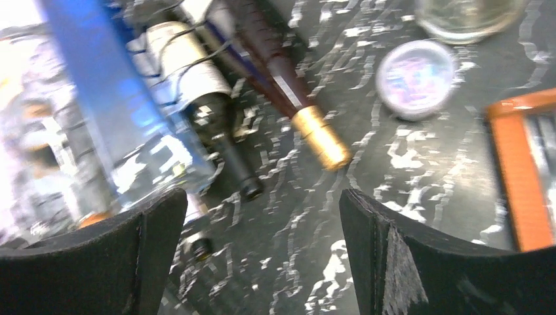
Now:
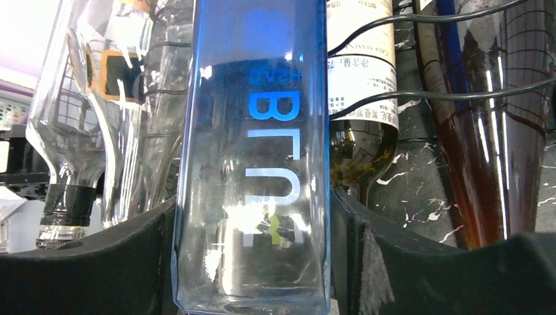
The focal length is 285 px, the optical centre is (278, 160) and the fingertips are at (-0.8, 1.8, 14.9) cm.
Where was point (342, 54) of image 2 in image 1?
[169, 73]
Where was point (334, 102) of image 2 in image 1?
[180, 97]
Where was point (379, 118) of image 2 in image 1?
[208, 91]
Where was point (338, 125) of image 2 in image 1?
[191, 108]
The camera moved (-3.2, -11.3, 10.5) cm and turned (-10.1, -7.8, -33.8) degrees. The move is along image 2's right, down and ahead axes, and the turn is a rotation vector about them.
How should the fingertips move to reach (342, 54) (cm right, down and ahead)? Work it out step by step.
In image 1: (169, 73)
Lens distortion: small
Corrected for the turn = (169, 73) rotated by (10.1, 7.8, 33.8) degrees = (286, -18)
Shift in y = -18 - 54 = -72 px
Pixels from centre = -18 - 160 = -178 px
Depth = (focal length × move down - pixels from centre × move ahead) / shift = (285 × (-11.3) - (-178) × 10.5) / (-72) = (-3220.5 - (-1869)) / (-72) = -1351.5 / (-72) = 18.8 cm
Right of the camera = (x - centre x) × depth / focal length = (342 - 278) × 18.8 / 285 = 4.2 cm
Down from the camera = (y - centre y) × depth / focal length = (54 - 160) × 18.8 / 285 = -7.0 cm
From the fingertips = (right, down, depth) - fingertips = (4.2, -7.0, 18.8) - (-0.8, 1.8, 14.9) = (5.0, -8.8, 3.9) cm
Between the fingers? no
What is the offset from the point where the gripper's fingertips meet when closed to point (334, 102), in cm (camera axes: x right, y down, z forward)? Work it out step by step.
In image 1: (180, 97)
Lens distortion: small
Corrected for the turn = (180, 97) rotated by (10.1, 7.8, 33.8) degrees = (282, 11)
Shift in y = 11 - 102 = -91 px
Pixels from centre = 11 - 160 = -149 px
Depth = (focal length × move down - pixels from centre × move ahead) / shift = (285 × (-11.3) - (-149) × 10.5) / (-91) = (-3220.5 - (-1564.5)) / (-91) = -1656 / (-91) = 18.2 cm
Right of the camera = (x - centre x) × depth / focal length = (334 - 278) × 18.2 / 285 = 3.6 cm
Down from the camera = (y - centre y) × depth / focal length = (102 - 160) × 18.2 / 285 = -3.7 cm
From the fingertips = (right, down, depth) - fingertips = (3.6, -3.7, 18.2) - (-0.8, 1.8, 14.9) = (4.4, -5.5, 3.3) cm
Between the fingers? no
